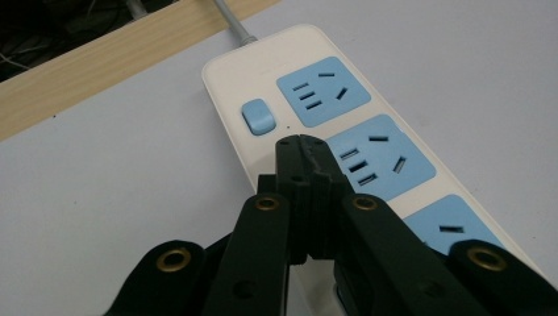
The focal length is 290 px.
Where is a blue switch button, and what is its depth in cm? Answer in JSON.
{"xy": [257, 113], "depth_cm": 13.0}
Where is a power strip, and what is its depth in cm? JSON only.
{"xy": [287, 87], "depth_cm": 13.8}
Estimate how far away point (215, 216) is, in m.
0.141
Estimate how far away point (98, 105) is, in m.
0.190
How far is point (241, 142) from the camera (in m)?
0.126
